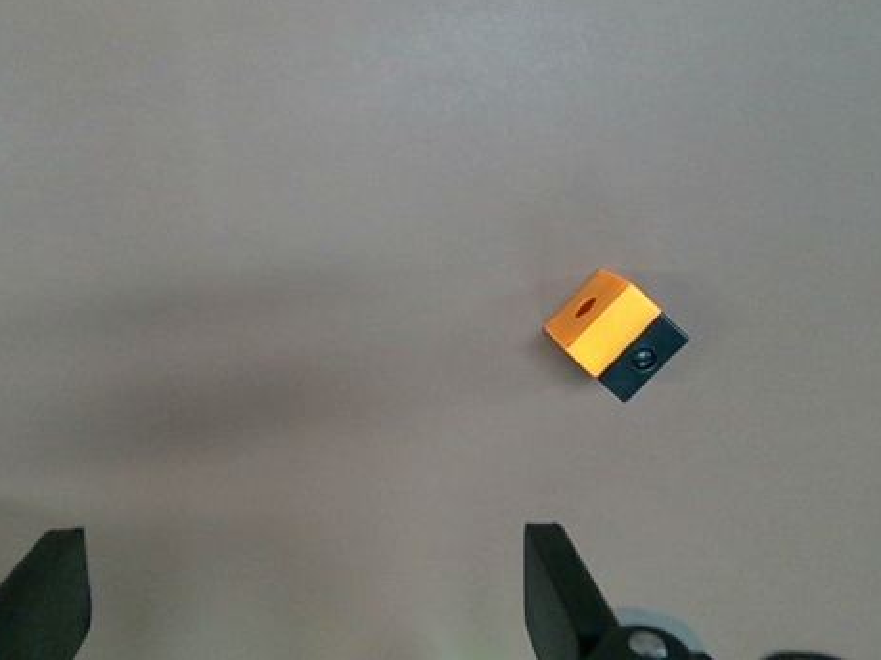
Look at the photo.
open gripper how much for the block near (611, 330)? 87 millimeters
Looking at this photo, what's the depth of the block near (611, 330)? 556 millimeters
